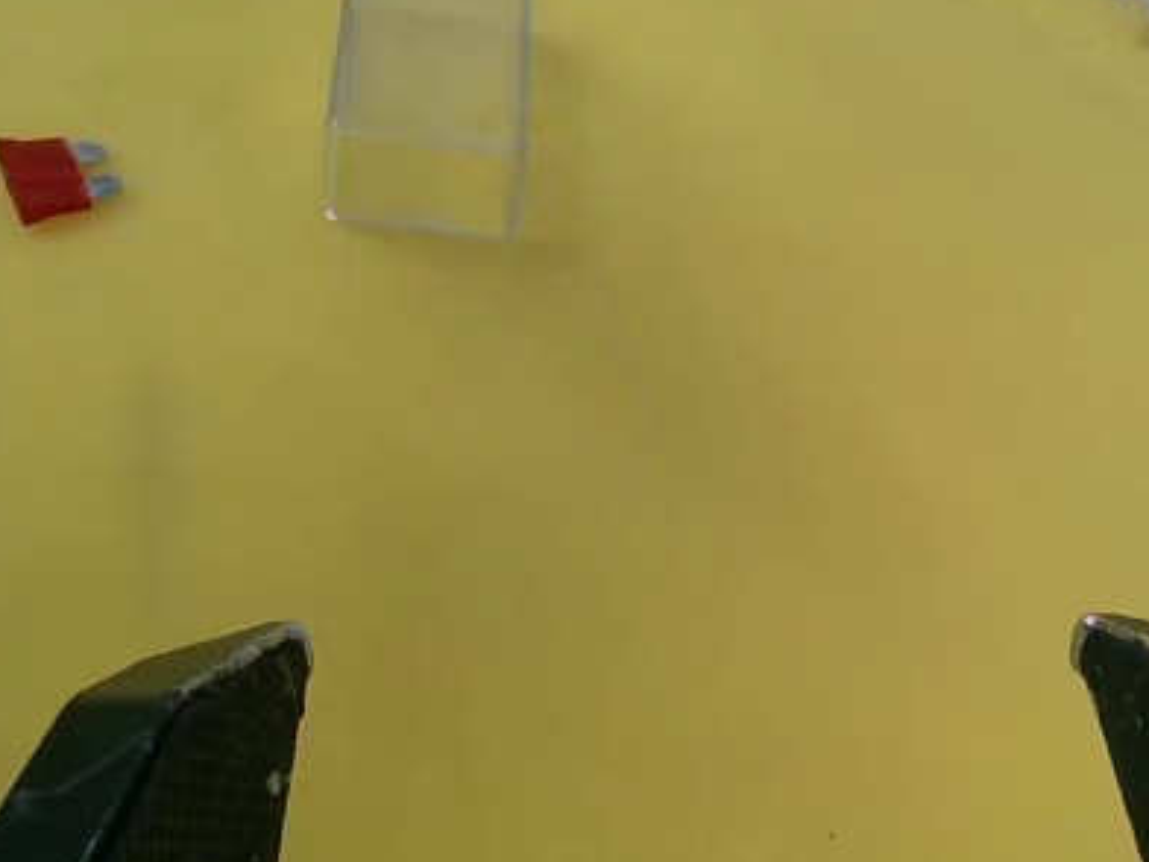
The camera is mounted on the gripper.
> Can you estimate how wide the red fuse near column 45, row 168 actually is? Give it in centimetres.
2.0 centimetres
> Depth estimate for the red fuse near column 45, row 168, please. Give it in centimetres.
20.7 centimetres
